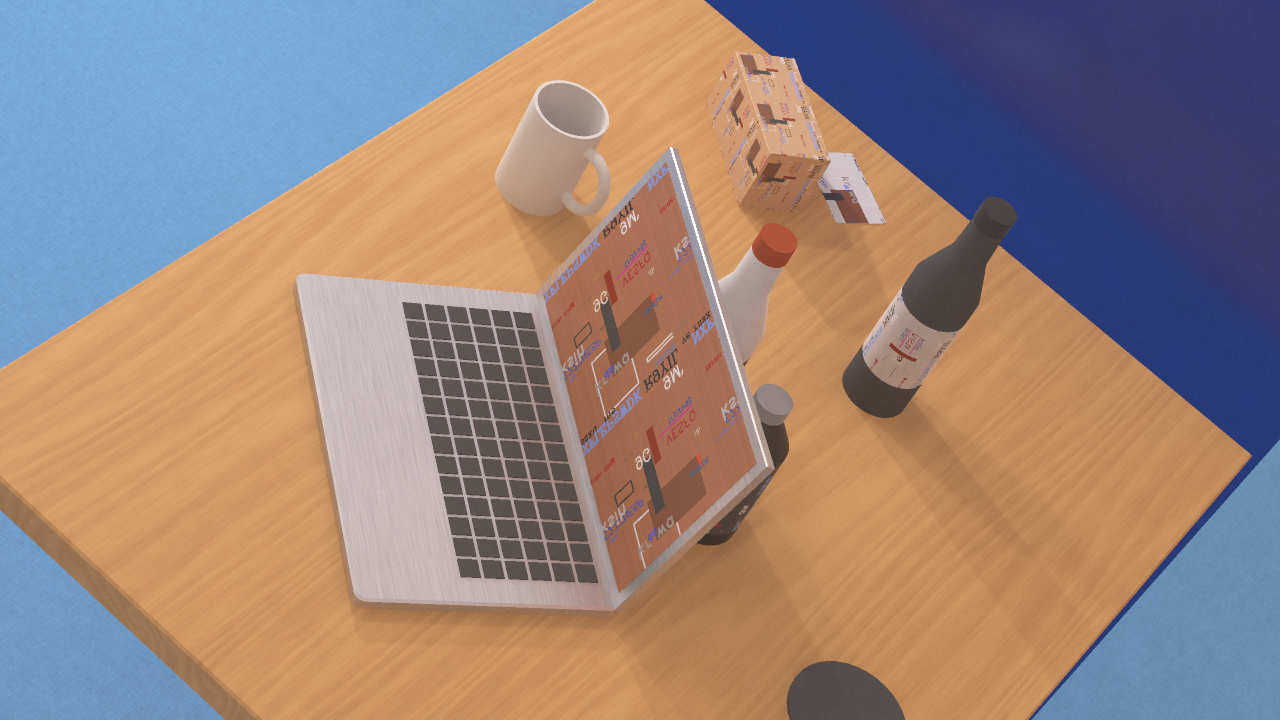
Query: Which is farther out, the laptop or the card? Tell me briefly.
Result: Looking at the laptop and the card, the one further back is the card.
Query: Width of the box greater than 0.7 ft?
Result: nope
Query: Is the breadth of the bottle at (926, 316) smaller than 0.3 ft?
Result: yep
